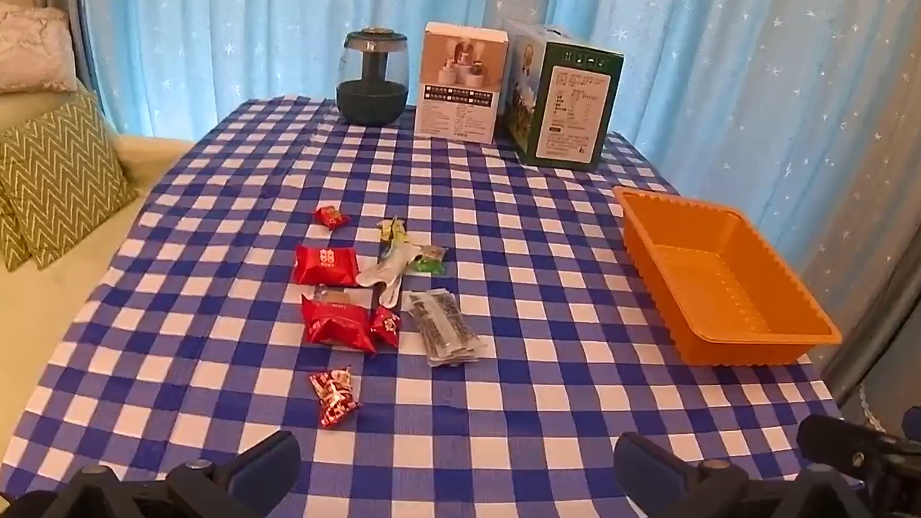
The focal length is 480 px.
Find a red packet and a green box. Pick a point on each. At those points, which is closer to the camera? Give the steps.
Red packet: pixel (318, 266), depth ≈ 44.2 cm
Green box: pixel (562, 83), depth ≈ 64.0 cm
Depths: 44.2 < 64.0
Closer to the camera: red packet
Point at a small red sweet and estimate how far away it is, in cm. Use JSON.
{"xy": [386, 322], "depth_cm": 40.5}
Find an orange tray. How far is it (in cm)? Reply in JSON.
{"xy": [727, 296], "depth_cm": 54.4}
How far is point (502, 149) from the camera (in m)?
0.773
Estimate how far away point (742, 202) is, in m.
0.994
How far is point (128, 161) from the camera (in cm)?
108.9
